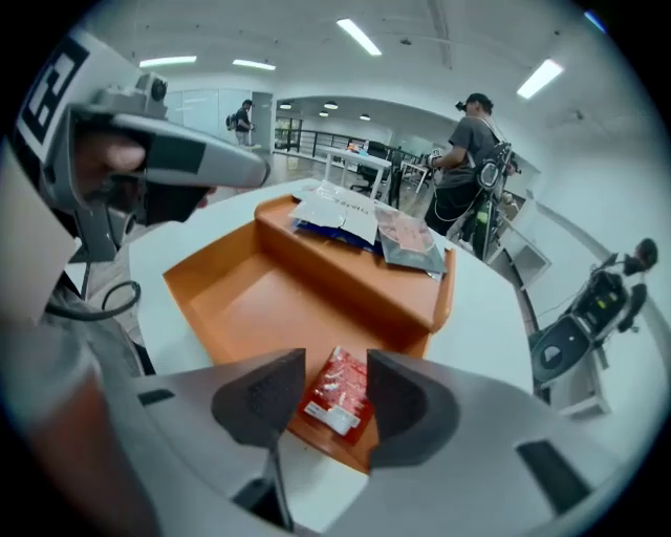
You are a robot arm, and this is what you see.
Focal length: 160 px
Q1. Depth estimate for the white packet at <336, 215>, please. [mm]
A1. 156 mm

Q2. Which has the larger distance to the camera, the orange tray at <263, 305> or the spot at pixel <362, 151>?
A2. The spot at pixel <362, 151>

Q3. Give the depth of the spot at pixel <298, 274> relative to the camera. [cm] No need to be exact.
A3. 19 cm

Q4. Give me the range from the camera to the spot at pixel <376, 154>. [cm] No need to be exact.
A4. 247 cm

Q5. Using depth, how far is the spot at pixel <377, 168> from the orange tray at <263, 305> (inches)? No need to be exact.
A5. 77 in

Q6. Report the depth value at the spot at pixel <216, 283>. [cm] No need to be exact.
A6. 17 cm

